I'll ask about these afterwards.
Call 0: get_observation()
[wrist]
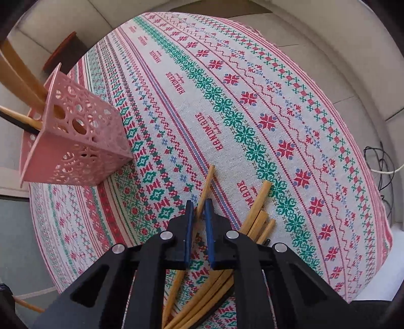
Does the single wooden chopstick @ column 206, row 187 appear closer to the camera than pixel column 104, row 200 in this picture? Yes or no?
Yes

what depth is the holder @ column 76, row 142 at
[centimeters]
7.7 centimeters

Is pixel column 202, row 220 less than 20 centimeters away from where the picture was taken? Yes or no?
Yes

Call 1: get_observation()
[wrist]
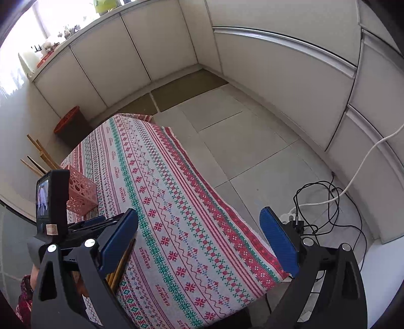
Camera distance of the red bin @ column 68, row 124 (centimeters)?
70.3 centimeters

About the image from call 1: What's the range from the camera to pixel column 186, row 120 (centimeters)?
79.1 centimeters

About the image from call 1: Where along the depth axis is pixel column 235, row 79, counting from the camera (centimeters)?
74.4 centimeters

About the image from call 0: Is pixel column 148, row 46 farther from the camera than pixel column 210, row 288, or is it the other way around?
Pixel column 148, row 46

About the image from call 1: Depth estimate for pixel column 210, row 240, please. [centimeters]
21.1 centimeters

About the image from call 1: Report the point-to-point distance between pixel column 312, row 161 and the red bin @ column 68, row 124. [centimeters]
132.4 centimeters

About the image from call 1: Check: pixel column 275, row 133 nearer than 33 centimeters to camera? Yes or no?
No

